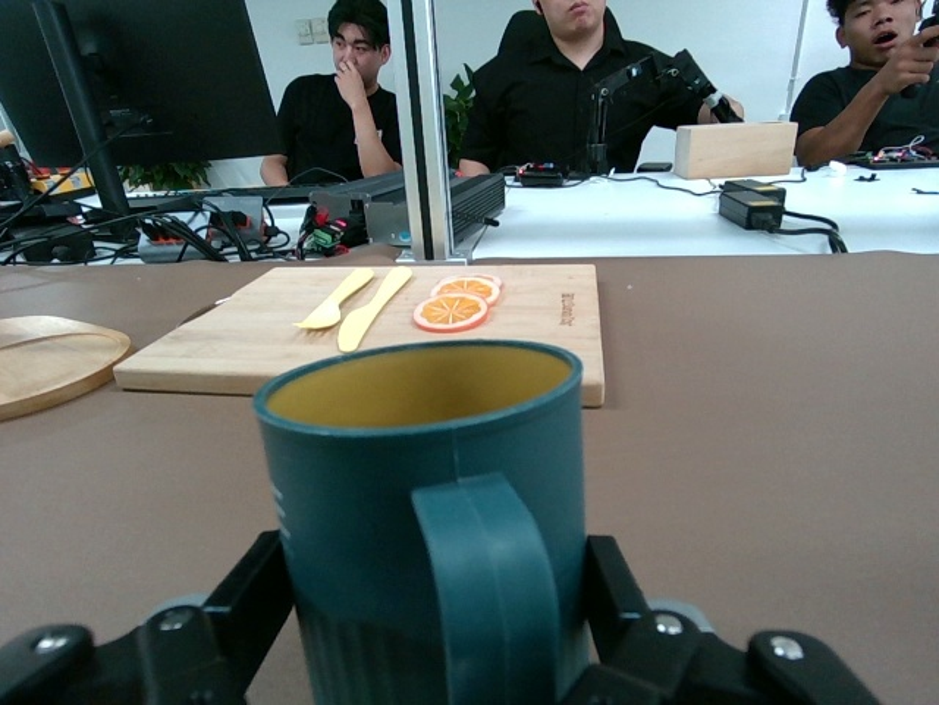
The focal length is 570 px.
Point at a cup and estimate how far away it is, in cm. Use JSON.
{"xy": [426, 461], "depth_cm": 10.7}
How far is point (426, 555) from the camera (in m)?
0.109
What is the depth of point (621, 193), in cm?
101.3
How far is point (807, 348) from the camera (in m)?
0.384
